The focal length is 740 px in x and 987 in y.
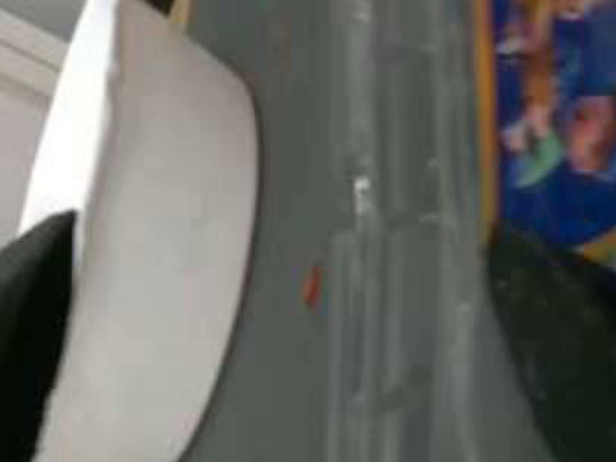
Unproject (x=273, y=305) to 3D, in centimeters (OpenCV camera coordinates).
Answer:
(-1.6, 2.5, 33.1)

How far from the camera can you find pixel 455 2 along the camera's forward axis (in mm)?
260

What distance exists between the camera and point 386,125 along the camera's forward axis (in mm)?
282

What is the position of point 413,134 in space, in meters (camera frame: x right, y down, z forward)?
(0.036, -0.025, 0.265)

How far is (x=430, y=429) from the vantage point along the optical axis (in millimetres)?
222

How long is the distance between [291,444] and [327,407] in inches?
0.97

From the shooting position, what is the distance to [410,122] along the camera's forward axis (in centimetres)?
26.8

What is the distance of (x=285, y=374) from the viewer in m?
0.306

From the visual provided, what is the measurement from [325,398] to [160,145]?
126 millimetres

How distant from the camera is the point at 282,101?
375mm

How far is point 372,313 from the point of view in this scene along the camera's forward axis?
0.261m

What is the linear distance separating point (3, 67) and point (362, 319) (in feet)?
2.561

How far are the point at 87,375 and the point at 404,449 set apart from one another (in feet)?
0.525

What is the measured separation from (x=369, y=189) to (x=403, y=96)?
2.8cm

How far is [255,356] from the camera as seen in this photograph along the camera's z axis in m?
0.336

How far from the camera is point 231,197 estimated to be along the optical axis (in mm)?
361

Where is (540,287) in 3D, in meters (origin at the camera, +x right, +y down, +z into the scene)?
(0.033, 0.006, 0.111)
